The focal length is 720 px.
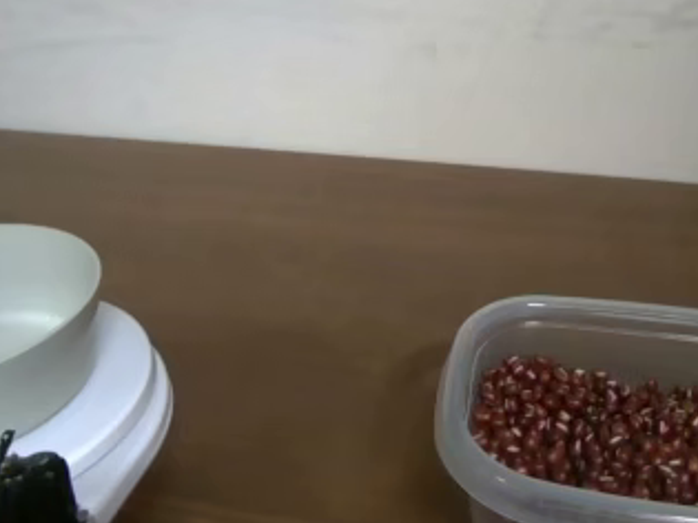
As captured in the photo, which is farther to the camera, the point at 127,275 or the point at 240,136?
the point at 240,136

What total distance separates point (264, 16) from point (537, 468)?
464mm

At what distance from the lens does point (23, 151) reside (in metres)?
0.667

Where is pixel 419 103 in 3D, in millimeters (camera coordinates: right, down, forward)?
(61, -135, 604)

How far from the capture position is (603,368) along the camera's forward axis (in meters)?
0.307

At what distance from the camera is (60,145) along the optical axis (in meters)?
0.676

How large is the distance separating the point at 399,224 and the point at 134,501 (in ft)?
0.906

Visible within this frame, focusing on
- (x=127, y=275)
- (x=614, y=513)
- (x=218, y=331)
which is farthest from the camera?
(x=127, y=275)

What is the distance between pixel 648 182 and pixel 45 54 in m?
0.540

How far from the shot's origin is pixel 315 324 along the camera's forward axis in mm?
427

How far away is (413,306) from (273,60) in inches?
11.25

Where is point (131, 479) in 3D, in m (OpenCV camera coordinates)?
(-0.089, 0.090, 0.314)

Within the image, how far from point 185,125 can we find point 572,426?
49.8 cm

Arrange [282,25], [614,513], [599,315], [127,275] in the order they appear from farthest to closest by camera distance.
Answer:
[282,25] > [127,275] > [599,315] > [614,513]

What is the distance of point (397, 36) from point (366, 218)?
0.158m

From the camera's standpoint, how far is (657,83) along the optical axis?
1.793ft

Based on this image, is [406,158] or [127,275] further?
[406,158]

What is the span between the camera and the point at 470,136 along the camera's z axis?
23.90 inches

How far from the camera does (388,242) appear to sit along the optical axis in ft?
1.665

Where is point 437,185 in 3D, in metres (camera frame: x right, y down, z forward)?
(0.074, -0.063, 0.589)

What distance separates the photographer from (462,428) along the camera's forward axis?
0.248m

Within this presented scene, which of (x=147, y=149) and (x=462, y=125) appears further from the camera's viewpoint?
(x=147, y=149)

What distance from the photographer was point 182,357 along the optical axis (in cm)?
40.6
